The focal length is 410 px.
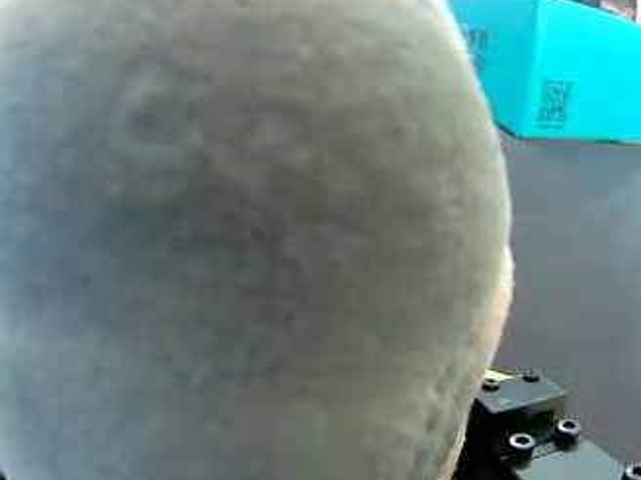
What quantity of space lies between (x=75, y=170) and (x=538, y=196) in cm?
28.4

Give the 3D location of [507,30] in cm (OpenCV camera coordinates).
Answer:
(19.1, -19.9, 33.8)

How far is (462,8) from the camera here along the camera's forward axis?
0.41 metres

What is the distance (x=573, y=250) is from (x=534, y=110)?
0.645 feet

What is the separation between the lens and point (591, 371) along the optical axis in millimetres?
133

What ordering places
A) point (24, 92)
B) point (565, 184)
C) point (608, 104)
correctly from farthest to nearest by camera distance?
1. point (608, 104)
2. point (565, 184)
3. point (24, 92)

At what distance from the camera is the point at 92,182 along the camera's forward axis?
0.03m

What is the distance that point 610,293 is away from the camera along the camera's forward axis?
17.2cm

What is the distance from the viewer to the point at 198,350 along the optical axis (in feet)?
0.12

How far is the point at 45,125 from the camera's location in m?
0.03

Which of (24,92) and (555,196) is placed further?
(555,196)

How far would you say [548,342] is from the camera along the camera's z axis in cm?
14.8

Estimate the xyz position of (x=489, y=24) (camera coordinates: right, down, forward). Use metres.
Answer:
(0.186, -0.220, 0.365)

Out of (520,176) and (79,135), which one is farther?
(520,176)

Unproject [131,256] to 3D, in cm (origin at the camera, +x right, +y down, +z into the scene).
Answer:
(-1.7, 0.2, 3.6)

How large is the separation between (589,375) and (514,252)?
83 mm

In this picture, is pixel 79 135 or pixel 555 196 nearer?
pixel 79 135

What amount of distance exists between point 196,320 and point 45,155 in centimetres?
2.2

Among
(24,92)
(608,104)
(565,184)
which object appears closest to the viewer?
(24,92)

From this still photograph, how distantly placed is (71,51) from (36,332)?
30 millimetres

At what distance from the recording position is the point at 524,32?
12.31 inches

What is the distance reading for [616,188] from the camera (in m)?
0.28

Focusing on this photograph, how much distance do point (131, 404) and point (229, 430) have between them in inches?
0.41
